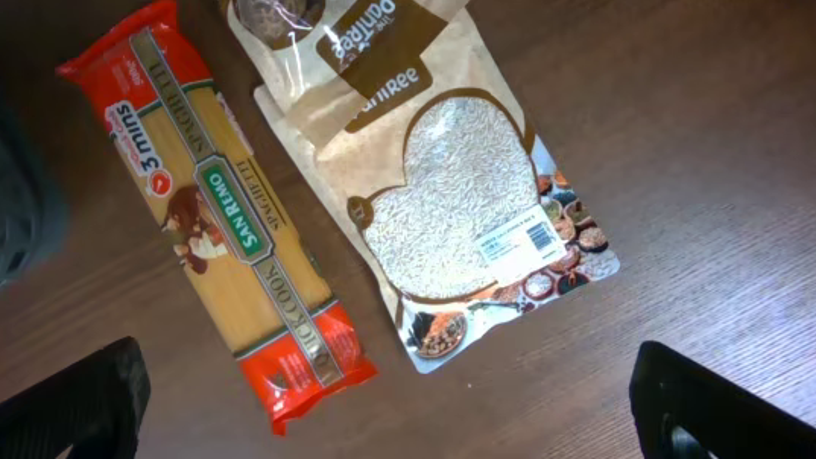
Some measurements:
1. If the end effector wanted to touch the packet located at x=140, y=72, how should it shift along each of its own axes (cm)? Reply in plain English.
To bring the fingertips to the packet located at x=140, y=72, the gripper must move 17.6 cm to the left, 0.0 cm up and 27.1 cm forward.
